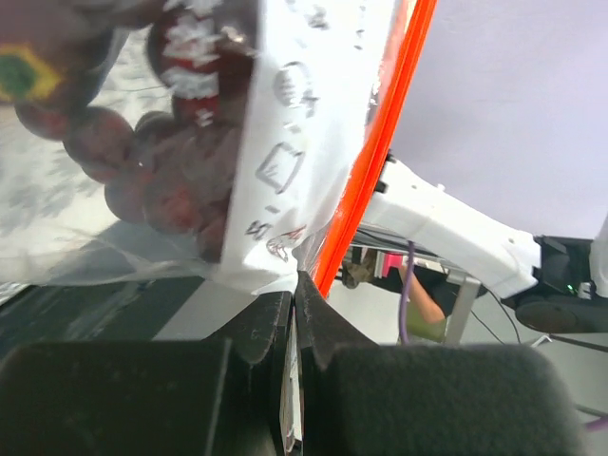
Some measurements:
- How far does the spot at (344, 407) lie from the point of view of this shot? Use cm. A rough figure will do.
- It's about 3 centimeters away.
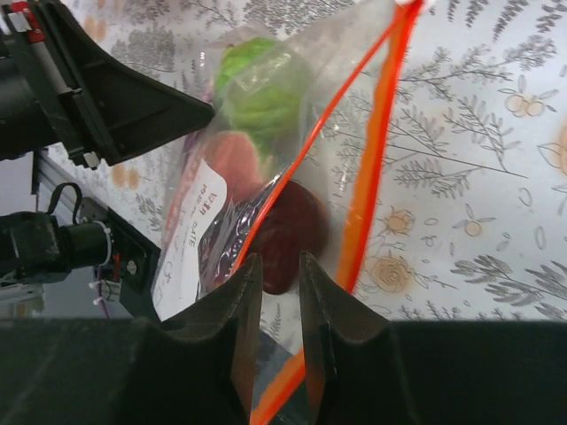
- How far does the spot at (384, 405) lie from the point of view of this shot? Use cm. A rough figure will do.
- It's about 4 centimeters away.
